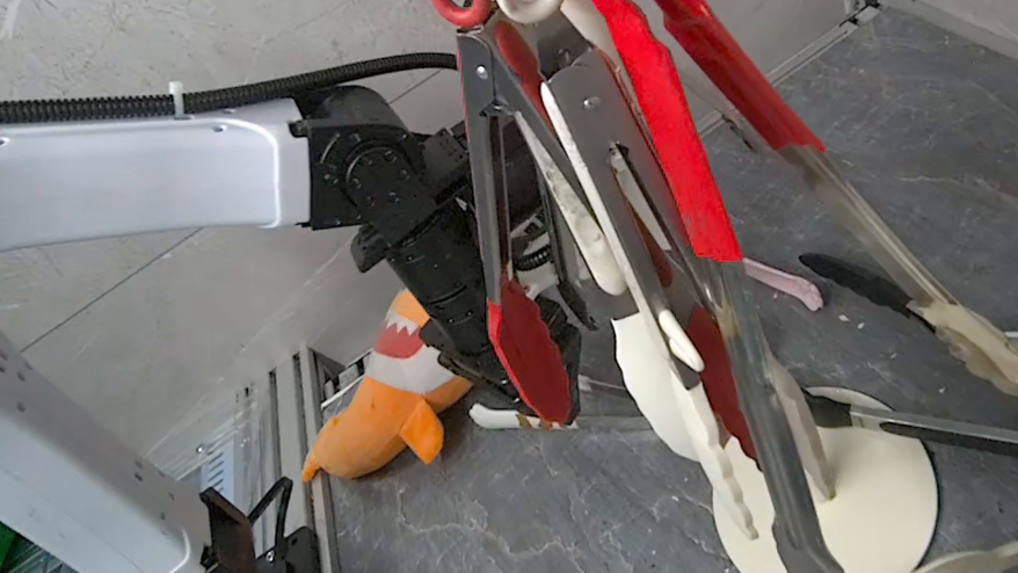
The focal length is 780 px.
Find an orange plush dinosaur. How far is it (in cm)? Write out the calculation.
Pixel: (391, 415)
Endpoints: (357, 387), (443, 436)
Size in the image = sqrt((443 - 357)^2 + (436 - 387)^2) = 99 px
Actual size: about 8.3 cm
Distance = focal length * actual size / size in the image = 780 * 8.3 / 99 = 65.4 cm
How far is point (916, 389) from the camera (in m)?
0.521
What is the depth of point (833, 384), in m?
0.551
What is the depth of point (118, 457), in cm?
45.9
